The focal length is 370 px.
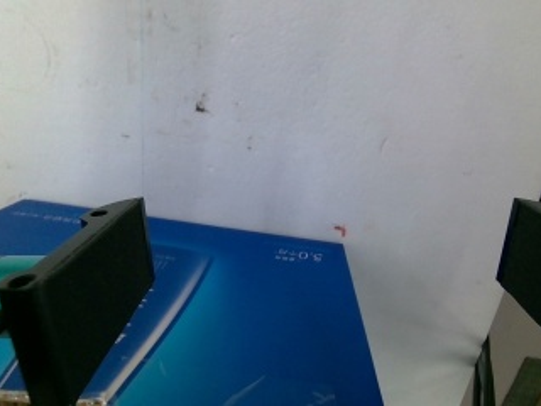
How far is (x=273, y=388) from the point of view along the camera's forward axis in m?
0.145

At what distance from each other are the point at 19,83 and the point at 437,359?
1.295 feet

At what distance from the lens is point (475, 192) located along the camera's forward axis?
0.869 ft

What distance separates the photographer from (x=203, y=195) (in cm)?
27.8

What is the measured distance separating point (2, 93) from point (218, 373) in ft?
0.803

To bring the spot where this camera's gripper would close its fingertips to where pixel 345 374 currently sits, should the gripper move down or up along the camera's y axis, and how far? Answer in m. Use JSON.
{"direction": "down", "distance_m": 0.067}

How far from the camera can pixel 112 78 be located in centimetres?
25.4

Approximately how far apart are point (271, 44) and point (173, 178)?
0.117 meters

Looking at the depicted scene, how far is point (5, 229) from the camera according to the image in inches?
9.38

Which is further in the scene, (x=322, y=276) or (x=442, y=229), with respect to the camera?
(x=442, y=229)

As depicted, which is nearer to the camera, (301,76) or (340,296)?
(340,296)

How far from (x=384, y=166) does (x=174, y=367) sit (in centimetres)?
19.0

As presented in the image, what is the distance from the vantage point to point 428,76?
0.240m

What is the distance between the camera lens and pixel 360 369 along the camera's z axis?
16.0 centimetres

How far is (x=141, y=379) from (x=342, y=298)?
115mm

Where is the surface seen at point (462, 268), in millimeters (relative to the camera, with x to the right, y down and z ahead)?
(156, 53, 287)

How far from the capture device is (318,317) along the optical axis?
7.57 inches

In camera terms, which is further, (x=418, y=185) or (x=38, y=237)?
(x=418, y=185)

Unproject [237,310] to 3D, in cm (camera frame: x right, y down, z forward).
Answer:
(-1.7, 5.5, 18.9)

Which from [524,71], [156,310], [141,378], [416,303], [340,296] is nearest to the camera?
[141,378]

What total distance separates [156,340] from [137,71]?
0.581 ft

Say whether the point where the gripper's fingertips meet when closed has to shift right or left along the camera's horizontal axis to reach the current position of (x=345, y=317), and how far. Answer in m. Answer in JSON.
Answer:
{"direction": "right", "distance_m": 0.024}

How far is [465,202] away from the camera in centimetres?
26.8

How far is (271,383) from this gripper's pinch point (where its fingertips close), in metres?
0.076

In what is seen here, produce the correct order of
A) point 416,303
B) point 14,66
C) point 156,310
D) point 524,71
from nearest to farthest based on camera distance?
point 156,310
point 524,71
point 14,66
point 416,303

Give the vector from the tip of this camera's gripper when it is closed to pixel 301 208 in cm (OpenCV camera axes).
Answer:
(0.8, -0.3, 16.5)

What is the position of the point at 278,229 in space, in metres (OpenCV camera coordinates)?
(0.006, 0.020, 0.284)
